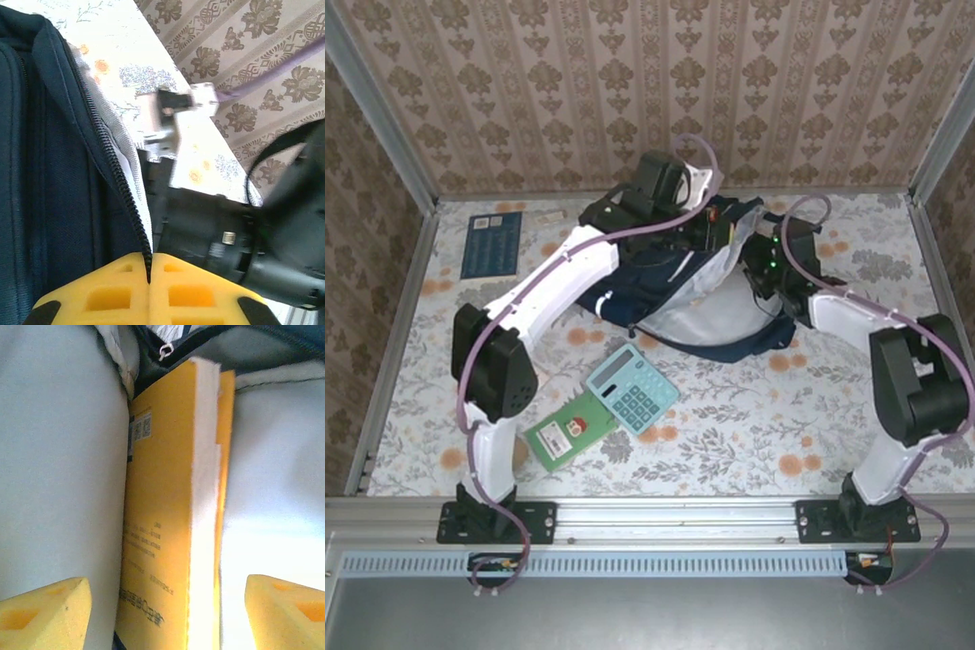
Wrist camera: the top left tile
Which has the larger depth value, the spot at 244,14 or the spot at 175,203? Use a full sentence.
Between the spot at 244,14 and the spot at 175,203, the object deeper in the scene is the spot at 244,14.
What distance separates the spot at 173,87 from the camera? Use a full sentence.
The spot at 173,87 lies at roughly 0.543 m from the camera.
Need depth of the spot at 269,215 from the camera. Tell me briefly.
The depth of the spot at 269,215 is 0.148 m.
Q: distance between the spot at 32,243 and the spot at 269,215? Use a full sentence.
A straight line from the spot at 32,243 to the spot at 269,215 would be 0.120 m long.
Tell me the distance from the viewpoint to the spot at 32,243. Use a full sentence.
The camera is separated from the spot at 32,243 by 0.136 m.
Tell me which of the spot at 139,78 and the spot at 114,294 sits nearer to the lens. Use a full sentence.
Of the spot at 139,78 and the spot at 114,294, nearest the camera position is the spot at 114,294.
